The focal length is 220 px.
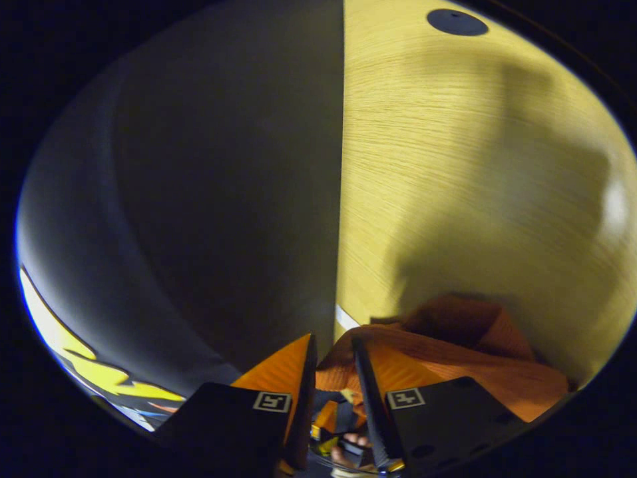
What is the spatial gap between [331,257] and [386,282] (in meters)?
0.101

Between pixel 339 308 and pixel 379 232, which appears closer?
pixel 379 232

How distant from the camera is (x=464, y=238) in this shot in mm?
154

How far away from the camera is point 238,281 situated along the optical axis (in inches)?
8.86

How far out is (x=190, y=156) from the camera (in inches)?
5.60

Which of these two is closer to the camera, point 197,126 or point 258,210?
point 197,126

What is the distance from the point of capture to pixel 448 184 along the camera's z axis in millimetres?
152

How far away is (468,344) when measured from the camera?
139 mm

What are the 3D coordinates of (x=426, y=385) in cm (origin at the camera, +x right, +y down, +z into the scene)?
(4.1, 6.6, 5.7)

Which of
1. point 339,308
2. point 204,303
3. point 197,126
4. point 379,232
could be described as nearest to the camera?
point 197,126

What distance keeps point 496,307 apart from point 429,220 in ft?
0.367

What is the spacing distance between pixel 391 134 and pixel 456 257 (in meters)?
0.154

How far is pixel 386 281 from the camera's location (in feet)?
0.878

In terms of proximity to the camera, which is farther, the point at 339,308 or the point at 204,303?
the point at 339,308

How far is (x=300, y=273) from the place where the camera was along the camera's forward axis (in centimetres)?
29.4

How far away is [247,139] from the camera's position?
0.167 m

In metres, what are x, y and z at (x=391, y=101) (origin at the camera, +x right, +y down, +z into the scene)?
(0.071, -0.163, 0.168)

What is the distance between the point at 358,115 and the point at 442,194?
153 millimetres

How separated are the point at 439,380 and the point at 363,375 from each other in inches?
1.47

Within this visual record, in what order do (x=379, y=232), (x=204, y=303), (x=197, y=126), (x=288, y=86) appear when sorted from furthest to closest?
(x=379, y=232) → (x=204, y=303) → (x=288, y=86) → (x=197, y=126)

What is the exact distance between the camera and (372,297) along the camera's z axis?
30.4 cm

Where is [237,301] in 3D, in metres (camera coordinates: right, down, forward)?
(-0.098, 0.084, 0.233)

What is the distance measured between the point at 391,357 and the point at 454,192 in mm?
151
